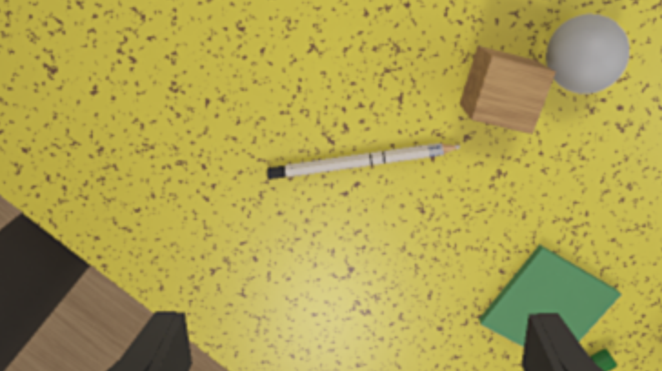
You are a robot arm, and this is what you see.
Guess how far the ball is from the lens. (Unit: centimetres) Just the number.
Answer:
26.9
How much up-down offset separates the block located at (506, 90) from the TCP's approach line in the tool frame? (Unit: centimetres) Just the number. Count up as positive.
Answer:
1.8
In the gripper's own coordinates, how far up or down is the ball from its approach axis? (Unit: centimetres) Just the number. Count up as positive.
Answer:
3.7
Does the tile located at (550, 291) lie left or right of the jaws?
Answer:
right
